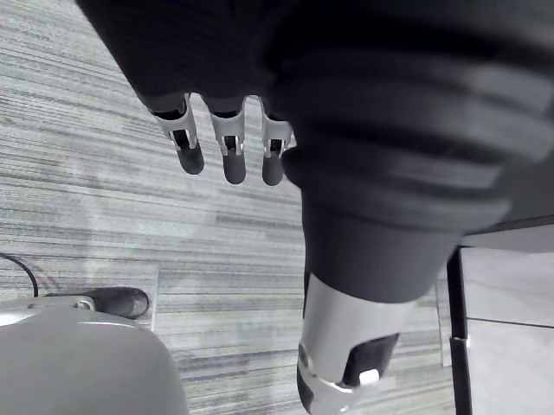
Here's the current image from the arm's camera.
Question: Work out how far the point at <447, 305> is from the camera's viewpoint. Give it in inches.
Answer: It's about 40.1 in away.

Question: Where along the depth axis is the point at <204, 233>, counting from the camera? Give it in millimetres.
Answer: Its depth is about 629 mm.

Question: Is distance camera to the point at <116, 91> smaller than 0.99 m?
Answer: yes

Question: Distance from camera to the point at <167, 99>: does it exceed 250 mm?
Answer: no

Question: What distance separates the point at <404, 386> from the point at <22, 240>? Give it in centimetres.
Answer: Straight line: 108.9 cm.

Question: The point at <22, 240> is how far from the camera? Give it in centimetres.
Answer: Looks like 49.6 cm.

